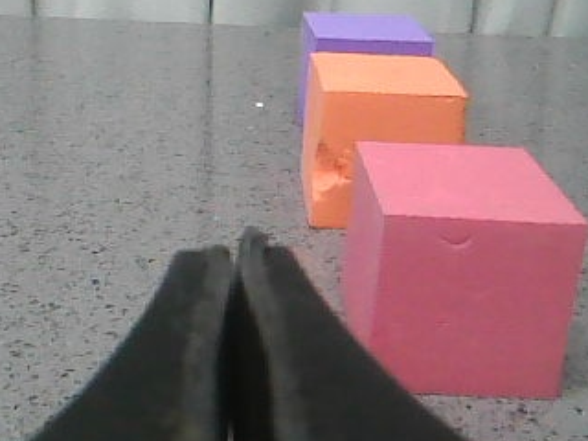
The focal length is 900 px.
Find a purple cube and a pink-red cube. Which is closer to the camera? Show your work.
Purple cube: pixel (329, 30), depth ≈ 46.8 cm
Pink-red cube: pixel (463, 245), depth ≈ 26.0 cm
Comparison: 26.0 < 46.8
Answer: pink-red cube
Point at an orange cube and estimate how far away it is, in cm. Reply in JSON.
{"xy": [386, 98], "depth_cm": 36.2}
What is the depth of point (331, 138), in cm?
36.9
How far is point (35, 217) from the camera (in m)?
0.380
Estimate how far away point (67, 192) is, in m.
0.405
